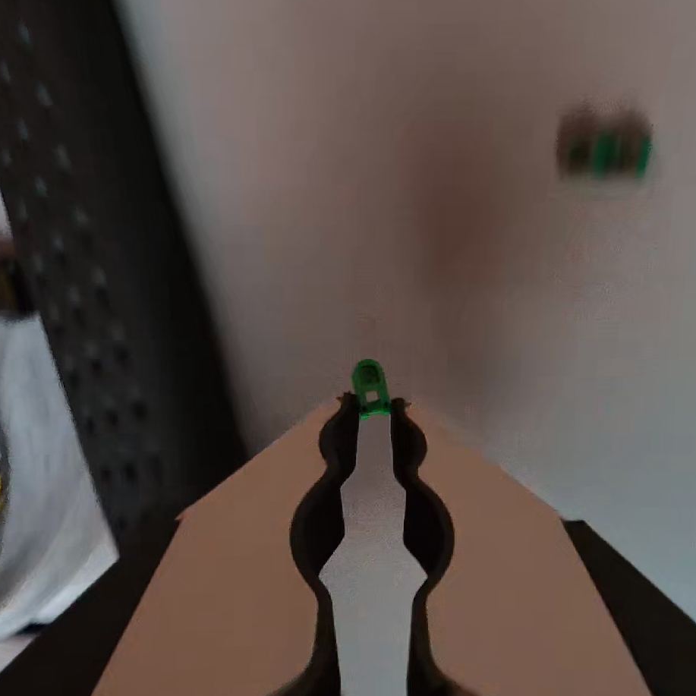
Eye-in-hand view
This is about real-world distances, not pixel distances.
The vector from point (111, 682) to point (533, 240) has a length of 12.4 centimetres.
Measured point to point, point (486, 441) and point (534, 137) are 7.2 centimetres apart.
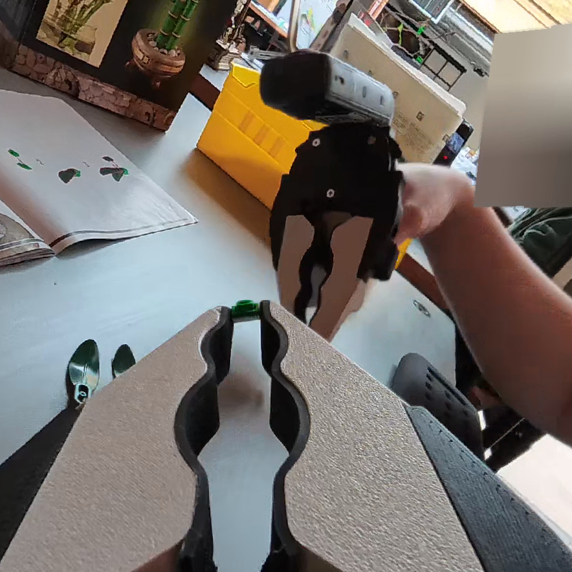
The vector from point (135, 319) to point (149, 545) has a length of 25.5 centimetres.
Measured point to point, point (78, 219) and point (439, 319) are 57.1 centimetres apart.
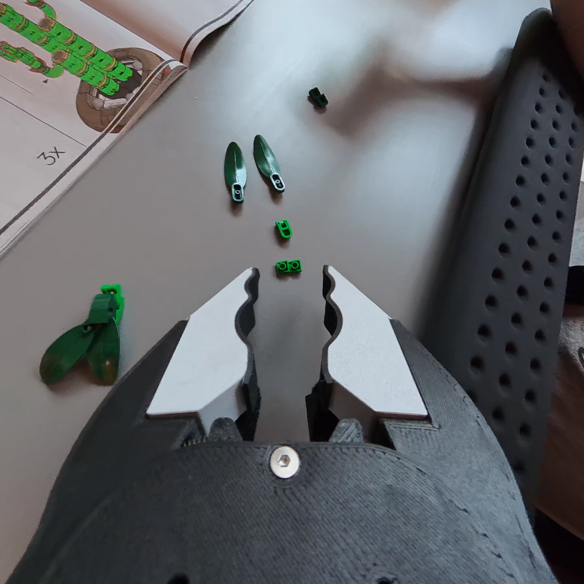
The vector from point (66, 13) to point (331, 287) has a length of 26.2 centimetres.
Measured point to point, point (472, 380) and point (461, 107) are 25.3 centimetres apart.
